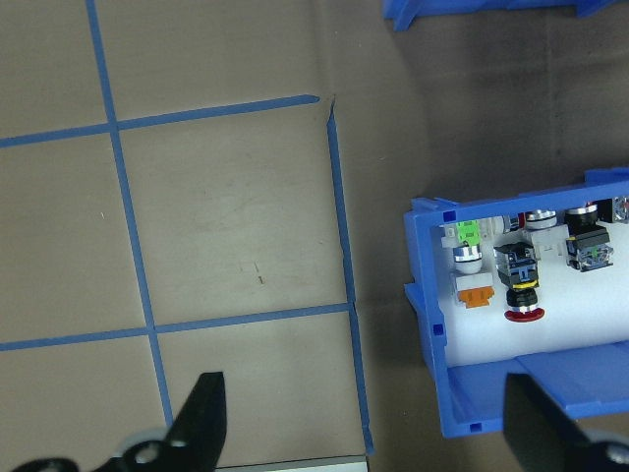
Along the viewing direction, how far away is point column 272, row 166? Answer in inches. Leave out the unit.
19.8
What's the camera's distance to point column 471, row 29? Answer in inches. Leave out the unit.
18.6
In the actual world, point column 272, row 166 is how far from point column 269, row 119? Answer in inches. Leave out the unit.
2.0
Based on this photo, what's the distance between point column 250, row 348 and point column 471, row 29? Answer in inches. Leave out the unit.
16.8
For the log: distance between point column 211, row 281 and point column 57, row 320? Answer in inches. Leave out the unit.
7.6
